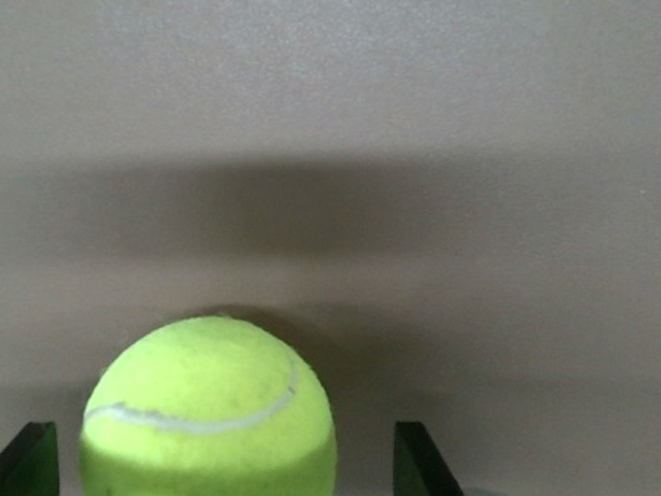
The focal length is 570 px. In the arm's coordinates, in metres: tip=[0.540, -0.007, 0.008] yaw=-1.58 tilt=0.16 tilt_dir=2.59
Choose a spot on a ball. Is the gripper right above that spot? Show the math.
Ball: pixel (209, 440)
Spot straight below the gripper: (227, 432)
Offset right in the image ≈ 0.002 m
Offset up in the image ≈ 0.020 m
Image right, in the arm's axes = (cos(yaw), sin(yaw)) = (cos(-1.58), sin(-1.58)) = (-0.009, -1.000)
Image up, in the arm's axes = (-sin(yaw), cos(yaw)) = (1.000, -0.009)
Move = offset right × image right + offset up × image up = 0.002 × (-0.009, -1.000) + 0.020 × (1.000, -0.009) = (0.020, -0.002) m
New position = tip + move = (0.540, -0.007) + (0.020, -0.002) = (0.560, -0.009) m
Length of the move = √(0.020² + (-0.002)²) = 0.02010 m
Lined up (within 0.02 m)? 0.02010 ≥ 0.02, so no
